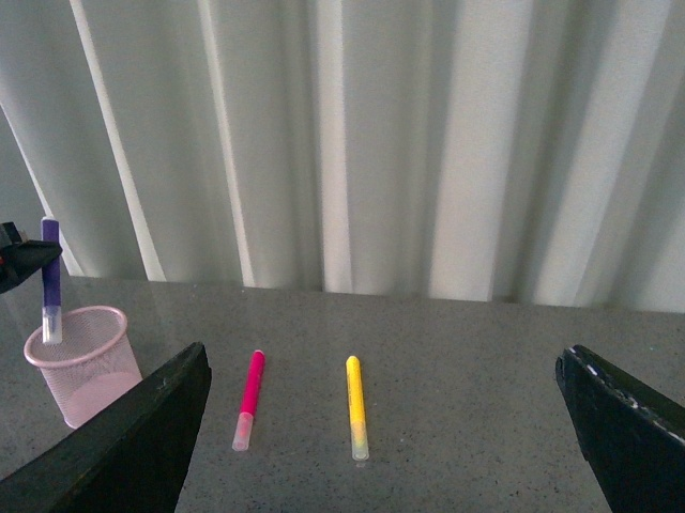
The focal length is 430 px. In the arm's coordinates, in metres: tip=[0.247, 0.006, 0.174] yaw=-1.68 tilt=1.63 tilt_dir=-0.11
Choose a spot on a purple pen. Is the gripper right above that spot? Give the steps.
Purple pen: at (48, 299)
Going straight down, the gripper lands: below the image
Offset right in the image ≈ -0.298 m
Offset up in the image ≈ 0.268 m
Image right, in the arm's axes = (cos(yaw), sin(yaw)) = (cos(-1.68), sin(-1.68)) = (-0.109, -0.994)
Image up, in the arm's axes = (-sin(yaw), cos(yaw)) = (0.994, -0.109)
Move = offset right × image right + offset up × image up = -0.298 × (-0.109, -0.994) + 0.268 × (0.994, -0.109) = (0.299, 0.267) m
Goal = tip + move = (0.247, 0.006) + (0.299, 0.267) = (0.546, 0.273) m
Length of the move = √(0.299² + 0.267²) = 0.401 m
Lined up (within 0.02 m)? 0.401 ≥ 0.02, so no
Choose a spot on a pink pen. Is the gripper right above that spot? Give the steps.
Pink pen: at (248, 408)
Going straight down, the gripper lands: below the image
Offset right in the image ≈ -0.116 m
Offset up in the image ≈ 0.250 m
Image right, in the arm's axes = (cos(yaw), sin(yaw)) = (cos(-1.68), sin(-1.68)) = (-0.109, -0.994)
Image up, in the arm's axes = (-sin(yaw), cos(yaw)) = (0.994, -0.109)
Move = offset right × image right + offset up × image up = -0.116 × (-0.109, -0.994) + 0.250 × (0.994, -0.109) = (0.261, 0.088) m
Goal = tip + move = (0.247, 0.006) + (0.261, 0.088) = (0.508, 0.094) m
Length of the move = √(0.261² + 0.088²) = 0.275 m
Lined up (within 0.02 m)? 0.275 ≥ 0.02, so no
